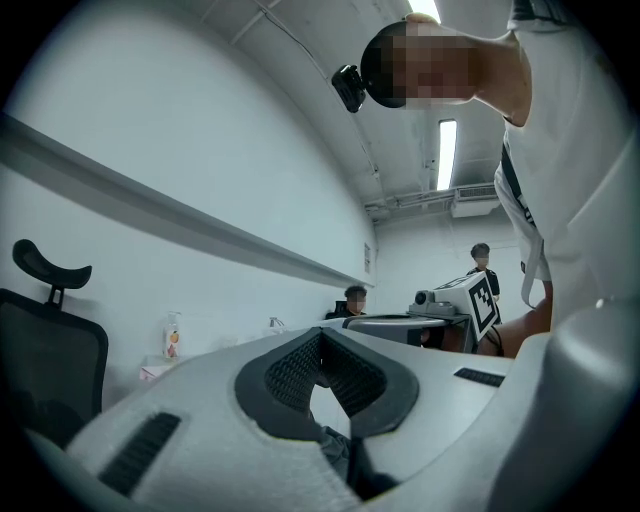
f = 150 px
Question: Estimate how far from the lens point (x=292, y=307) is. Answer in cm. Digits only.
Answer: 130

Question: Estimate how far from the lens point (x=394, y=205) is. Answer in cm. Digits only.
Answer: 302

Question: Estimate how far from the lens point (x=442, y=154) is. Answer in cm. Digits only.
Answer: 139

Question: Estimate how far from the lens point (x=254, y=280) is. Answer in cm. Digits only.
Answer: 101

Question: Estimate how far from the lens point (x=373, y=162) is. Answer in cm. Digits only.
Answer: 196

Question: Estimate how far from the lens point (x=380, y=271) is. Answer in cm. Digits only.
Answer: 337

